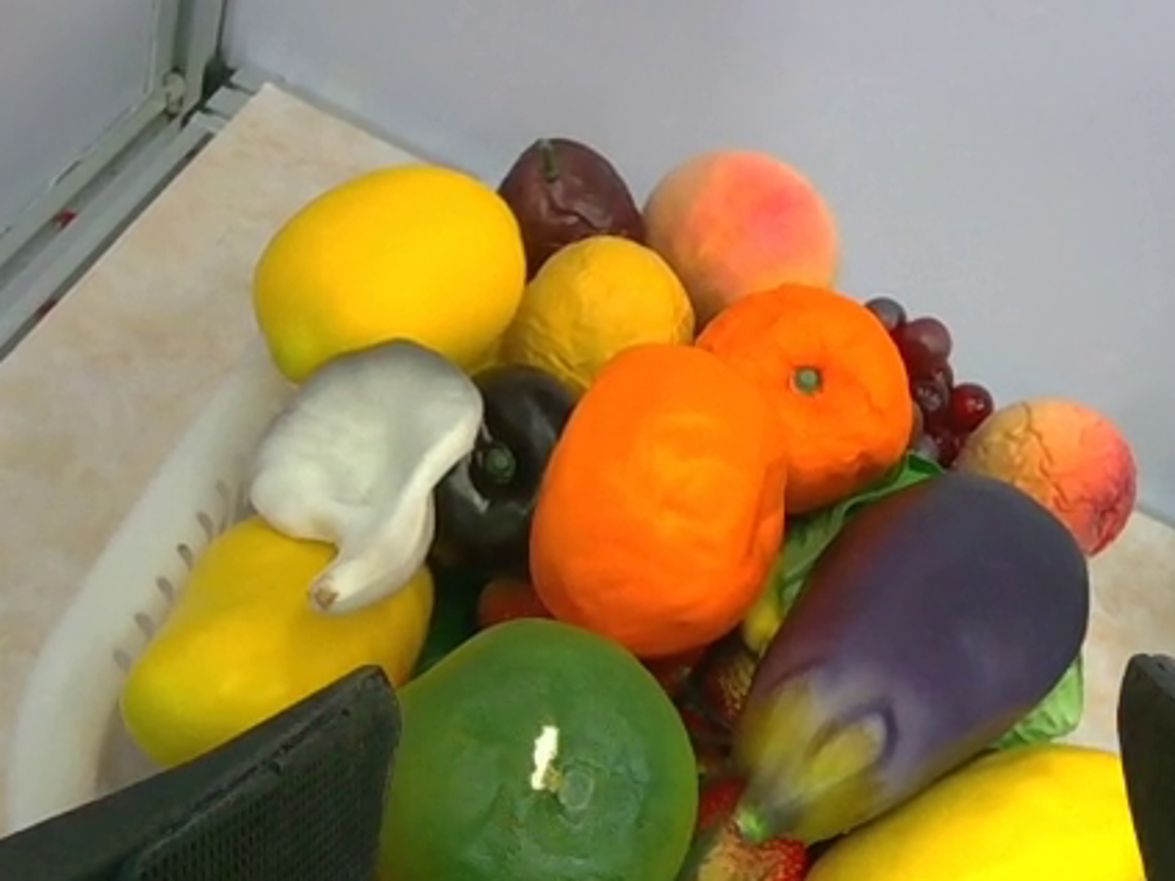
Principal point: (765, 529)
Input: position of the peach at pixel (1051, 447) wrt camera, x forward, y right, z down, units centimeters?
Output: (42.2, 10.1, -2.9)
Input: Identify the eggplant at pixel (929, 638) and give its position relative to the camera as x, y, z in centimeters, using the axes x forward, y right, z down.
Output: (30.0, 4.1, 2.7)
